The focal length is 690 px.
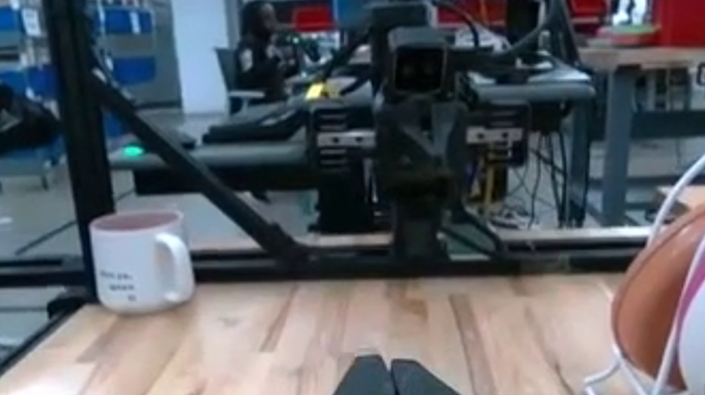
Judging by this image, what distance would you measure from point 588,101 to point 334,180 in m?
0.424

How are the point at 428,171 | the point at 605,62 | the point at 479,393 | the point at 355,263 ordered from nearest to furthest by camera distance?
the point at 479,393 < the point at 428,171 < the point at 355,263 < the point at 605,62

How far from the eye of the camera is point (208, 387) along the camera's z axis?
1.749 feet

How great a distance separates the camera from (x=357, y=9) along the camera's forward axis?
155.7cm

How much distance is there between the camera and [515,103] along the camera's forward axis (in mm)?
1130

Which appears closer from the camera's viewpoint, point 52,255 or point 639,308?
point 639,308

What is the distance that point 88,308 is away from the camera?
72.1cm

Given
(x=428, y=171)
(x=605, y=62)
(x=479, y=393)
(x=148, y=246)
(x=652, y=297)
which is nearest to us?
(x=652, y=297)

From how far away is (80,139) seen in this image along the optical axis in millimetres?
761

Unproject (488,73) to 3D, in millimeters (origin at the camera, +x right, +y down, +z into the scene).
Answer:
(226, -204, 1194)

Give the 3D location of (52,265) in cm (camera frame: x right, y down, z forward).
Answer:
(-36.7, 8.4, 83.0)

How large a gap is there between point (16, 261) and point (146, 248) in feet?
0.883

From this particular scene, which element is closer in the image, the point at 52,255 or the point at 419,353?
the point at 419,353

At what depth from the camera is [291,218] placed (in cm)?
115.6

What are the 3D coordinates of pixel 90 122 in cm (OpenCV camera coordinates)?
(-28.7, -8.1, 76.2)

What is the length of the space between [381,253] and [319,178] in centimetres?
35.9

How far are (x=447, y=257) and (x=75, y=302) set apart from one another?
414 mm

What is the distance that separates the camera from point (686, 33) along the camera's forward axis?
249.1 cm

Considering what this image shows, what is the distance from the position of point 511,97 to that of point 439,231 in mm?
426

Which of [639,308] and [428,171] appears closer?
[639,308]

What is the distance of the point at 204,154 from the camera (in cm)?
116.2

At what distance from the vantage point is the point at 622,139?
2.478m

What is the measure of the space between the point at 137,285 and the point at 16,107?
358 mm
